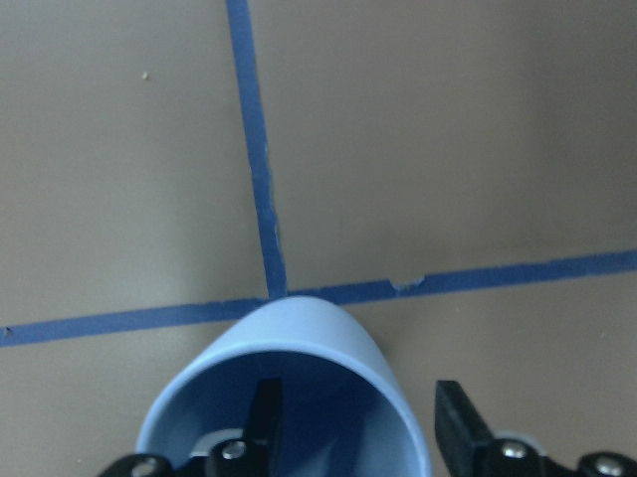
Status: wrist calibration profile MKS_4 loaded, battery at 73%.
Q1. How far is point [57, 53] from where the picture was taken?
A1. 21.4 centimeters

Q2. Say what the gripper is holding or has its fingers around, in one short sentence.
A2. The gripper's open fingers are on either side of the wall of a light blue cup.

Q3. Which has the lower depth value, point [472, 418] or point [593, 111]?
A3. point [472, 418]

Q4. Tell me the distance from the viewpoint to the cup seen at [289, 393].
A4. 22.6 centimeters

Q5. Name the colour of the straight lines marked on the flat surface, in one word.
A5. Blue

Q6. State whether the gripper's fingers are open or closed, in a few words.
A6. Open, with a gap between them.

Q7. From where this photo was taken, how far away is point [128, 97]?
A7. 21.5 centimeters

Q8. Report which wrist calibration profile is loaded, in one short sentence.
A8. The loaded wrist calibration profile is MKS_4.

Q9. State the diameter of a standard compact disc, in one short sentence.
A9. A standard compact disc is 12 centimetres in diameter.

